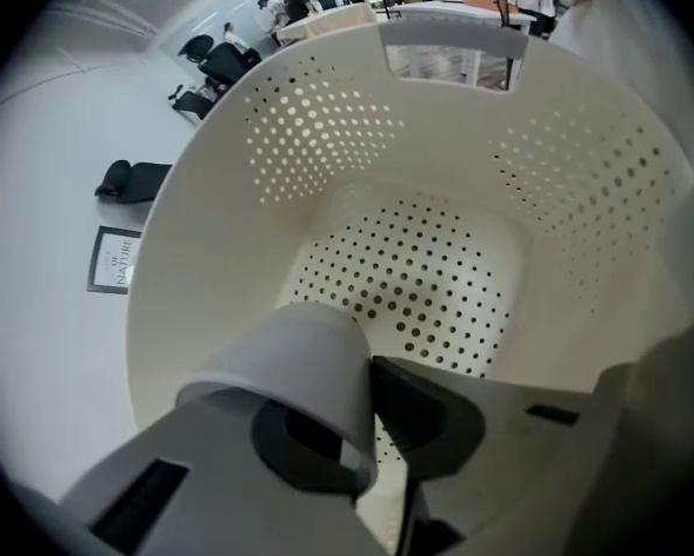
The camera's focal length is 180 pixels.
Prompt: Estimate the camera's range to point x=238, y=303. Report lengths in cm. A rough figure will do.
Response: About 14 cm.

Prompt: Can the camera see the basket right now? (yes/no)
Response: Yes.

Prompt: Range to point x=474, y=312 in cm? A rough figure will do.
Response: About 12 cm.

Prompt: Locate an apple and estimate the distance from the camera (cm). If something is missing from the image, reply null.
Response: null

